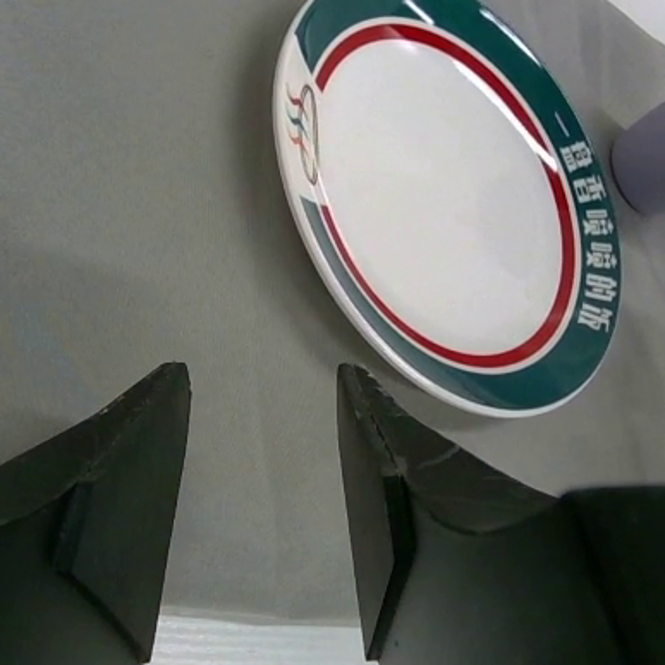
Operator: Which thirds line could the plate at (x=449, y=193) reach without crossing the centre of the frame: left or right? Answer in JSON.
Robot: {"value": "right"}
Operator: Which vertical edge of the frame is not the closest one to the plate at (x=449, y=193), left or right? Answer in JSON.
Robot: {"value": "left"}
